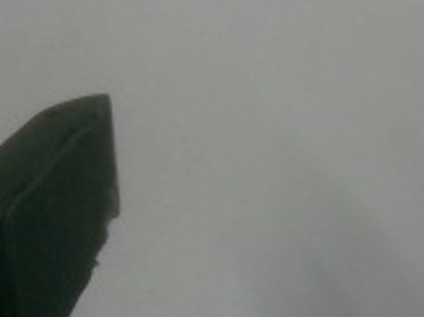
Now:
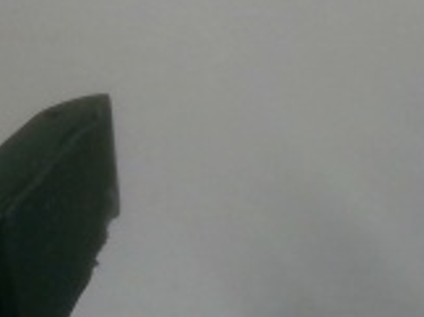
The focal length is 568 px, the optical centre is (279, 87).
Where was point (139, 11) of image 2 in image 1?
[184, 41]
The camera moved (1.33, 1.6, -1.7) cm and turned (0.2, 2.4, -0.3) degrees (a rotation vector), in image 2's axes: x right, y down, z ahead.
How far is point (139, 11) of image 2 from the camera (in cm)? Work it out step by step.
Match in image 1: (184, 41)
Lens distortion: small
With the camera's turn undone = (184, 41) rotated by (-0.2, -2.4, 0.3) degrees = (160, 42)
Parallax in y = 42 - 11 = 31 px
Pixels from centre = 42 - 87 = -45 px
Depth = (focal length × move down - pixels from centre × move ahead) / parallax = (568 × 1.6 - (-45) × (-1.7)) / 31 = (908.8 - 76.5) / 31 = 832.3 / 31 = 26.8 cm
